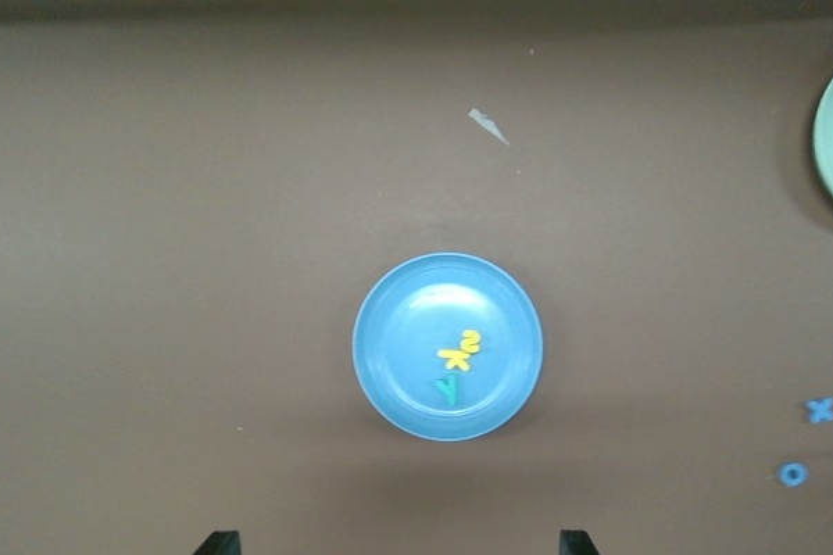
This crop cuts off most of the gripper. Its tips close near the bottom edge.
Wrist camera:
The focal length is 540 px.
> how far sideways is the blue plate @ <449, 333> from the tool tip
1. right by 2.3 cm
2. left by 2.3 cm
1. right by 2.3 cm
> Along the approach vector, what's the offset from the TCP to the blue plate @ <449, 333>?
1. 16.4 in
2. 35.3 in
1. 16.4 in
